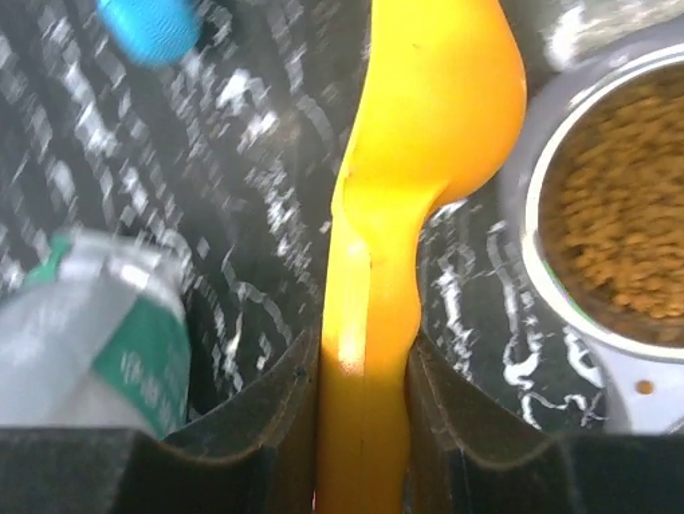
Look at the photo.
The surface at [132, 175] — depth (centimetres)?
about 39.3 cm

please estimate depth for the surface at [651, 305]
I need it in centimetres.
about 23.8 cm

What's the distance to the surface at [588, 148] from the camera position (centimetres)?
about 23.6 cm

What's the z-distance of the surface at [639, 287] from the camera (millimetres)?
about 239 mm

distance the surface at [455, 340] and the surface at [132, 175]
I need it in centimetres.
about 25.9 cm

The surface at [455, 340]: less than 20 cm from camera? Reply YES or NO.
NO

